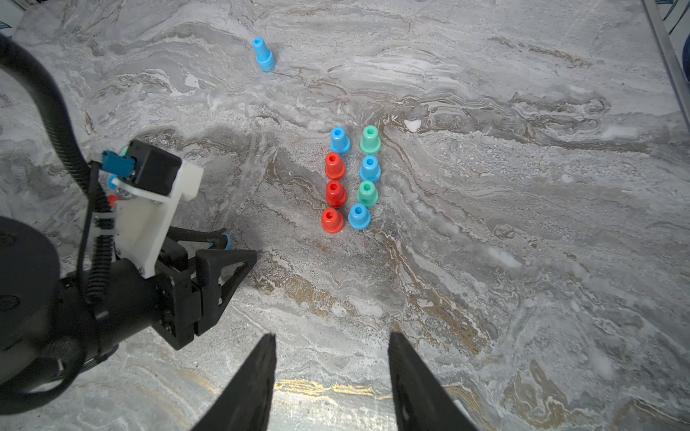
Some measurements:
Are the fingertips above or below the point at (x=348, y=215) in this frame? below
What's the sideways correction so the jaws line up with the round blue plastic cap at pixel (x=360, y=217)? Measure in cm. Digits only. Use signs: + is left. -2.6
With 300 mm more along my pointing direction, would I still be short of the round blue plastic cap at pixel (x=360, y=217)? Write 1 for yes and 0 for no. 0
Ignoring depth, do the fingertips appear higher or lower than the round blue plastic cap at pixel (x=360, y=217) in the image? lower
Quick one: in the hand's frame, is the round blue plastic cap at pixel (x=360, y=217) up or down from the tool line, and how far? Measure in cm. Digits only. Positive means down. 3.3
